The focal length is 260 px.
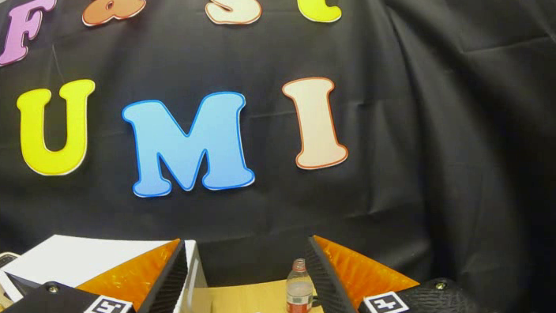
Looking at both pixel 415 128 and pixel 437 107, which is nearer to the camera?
pixel 437 107

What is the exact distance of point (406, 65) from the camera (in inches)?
29.98

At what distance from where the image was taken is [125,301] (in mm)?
71

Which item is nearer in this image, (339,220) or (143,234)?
(143,234)

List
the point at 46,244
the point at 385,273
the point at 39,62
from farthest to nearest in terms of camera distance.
the point at 39,62, the point at 46,244, the point at 385,273

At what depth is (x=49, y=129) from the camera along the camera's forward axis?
51.1cm

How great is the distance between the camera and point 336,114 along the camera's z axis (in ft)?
2.52

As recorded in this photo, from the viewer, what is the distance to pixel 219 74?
0.67 meters

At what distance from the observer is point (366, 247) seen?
0.79 metres

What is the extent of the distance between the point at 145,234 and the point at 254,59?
676mm

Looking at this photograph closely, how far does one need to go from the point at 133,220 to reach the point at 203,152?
31.4cm

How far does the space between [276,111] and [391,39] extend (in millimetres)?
538

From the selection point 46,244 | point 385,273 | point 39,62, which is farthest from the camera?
point 39,62

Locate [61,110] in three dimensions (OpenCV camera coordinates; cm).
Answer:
(-62.5, -14.0, 52.2)

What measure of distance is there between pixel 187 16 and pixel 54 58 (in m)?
0.47

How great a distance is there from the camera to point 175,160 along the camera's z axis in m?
0.66

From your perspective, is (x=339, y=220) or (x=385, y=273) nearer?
(x=385, y=273)

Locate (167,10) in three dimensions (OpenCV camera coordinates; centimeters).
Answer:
(-32.5, -50.7, 60.0)

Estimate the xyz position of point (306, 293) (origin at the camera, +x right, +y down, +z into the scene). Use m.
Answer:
(0.075, 0.343, 0.481)

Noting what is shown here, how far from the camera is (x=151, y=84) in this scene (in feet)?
2.02

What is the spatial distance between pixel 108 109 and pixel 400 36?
3.309 ft

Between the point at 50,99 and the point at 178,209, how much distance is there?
0.55 metres

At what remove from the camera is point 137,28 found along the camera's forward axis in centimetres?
57.7
